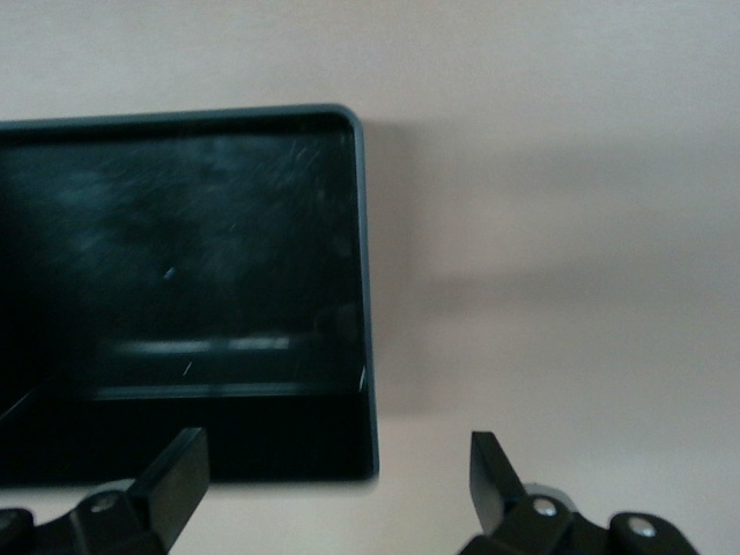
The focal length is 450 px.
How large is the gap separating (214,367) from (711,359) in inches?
16.10

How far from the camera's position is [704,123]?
0.982ft

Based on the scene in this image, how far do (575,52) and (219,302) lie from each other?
0.302 metres

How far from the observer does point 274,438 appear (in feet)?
1.055

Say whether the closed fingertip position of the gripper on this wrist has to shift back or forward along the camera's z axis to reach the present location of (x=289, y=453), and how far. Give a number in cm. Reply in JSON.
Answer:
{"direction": "forward", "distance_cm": 14.5}

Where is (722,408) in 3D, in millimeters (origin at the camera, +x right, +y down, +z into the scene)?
(303, 113, 385)

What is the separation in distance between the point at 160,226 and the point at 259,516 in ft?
0.986

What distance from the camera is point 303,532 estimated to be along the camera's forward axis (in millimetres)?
447

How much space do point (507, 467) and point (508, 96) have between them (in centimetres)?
24.9

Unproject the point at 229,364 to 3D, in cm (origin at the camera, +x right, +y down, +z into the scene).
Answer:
(-11.6, 6.9, 36.0)

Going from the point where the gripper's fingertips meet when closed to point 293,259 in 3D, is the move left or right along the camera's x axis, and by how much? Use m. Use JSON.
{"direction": "left", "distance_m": 0.048}

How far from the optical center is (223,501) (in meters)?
0.432

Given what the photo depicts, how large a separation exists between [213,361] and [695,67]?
0.400m

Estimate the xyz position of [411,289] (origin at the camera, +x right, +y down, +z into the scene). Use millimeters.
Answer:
(29, 8, 346)

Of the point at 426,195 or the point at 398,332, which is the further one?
the point at 398,332

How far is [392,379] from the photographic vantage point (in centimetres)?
37.7

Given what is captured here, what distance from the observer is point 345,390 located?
365 millimetres

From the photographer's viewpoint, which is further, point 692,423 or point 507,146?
point 692,423

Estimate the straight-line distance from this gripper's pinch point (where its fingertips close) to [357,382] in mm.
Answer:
200

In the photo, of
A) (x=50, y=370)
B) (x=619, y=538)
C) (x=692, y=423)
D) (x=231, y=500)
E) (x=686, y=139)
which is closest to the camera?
(x=619, y=538)

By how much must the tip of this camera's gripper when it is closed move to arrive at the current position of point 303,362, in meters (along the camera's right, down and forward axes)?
(-0.045, 0.007, 0.194)

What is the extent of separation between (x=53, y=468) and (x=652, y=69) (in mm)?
473

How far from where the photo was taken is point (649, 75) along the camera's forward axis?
0.948ft

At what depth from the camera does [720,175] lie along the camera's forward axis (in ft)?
1.023

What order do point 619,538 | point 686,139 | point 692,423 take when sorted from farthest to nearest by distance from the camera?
point 692,423 > point 686,139 > point 619,538

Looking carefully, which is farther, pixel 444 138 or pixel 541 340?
pixel 541 340

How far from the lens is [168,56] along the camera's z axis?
0.941ft
